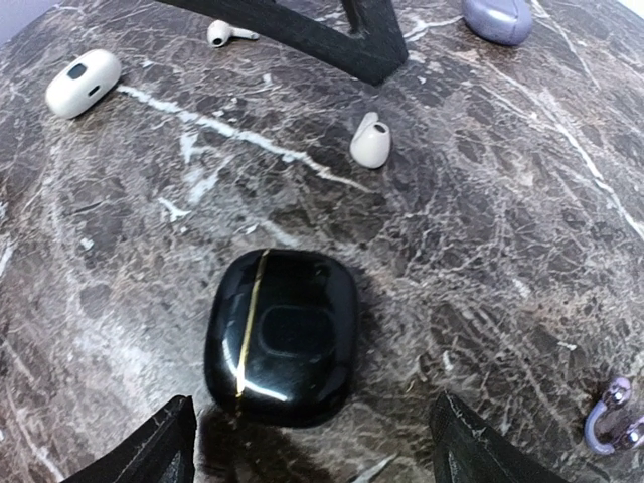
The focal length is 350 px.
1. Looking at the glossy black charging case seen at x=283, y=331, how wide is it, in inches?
Somewhere near 1.6 inches.
